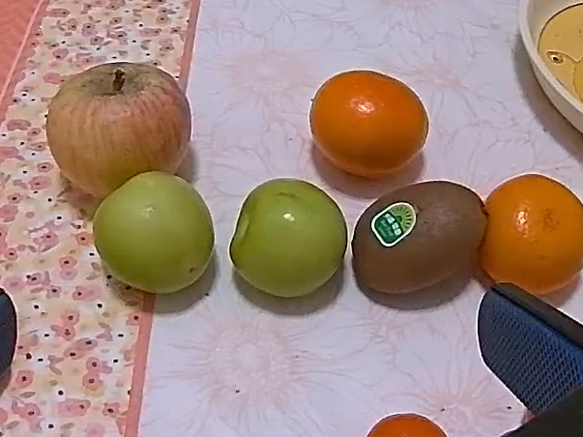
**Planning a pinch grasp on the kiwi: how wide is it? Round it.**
6 cm.

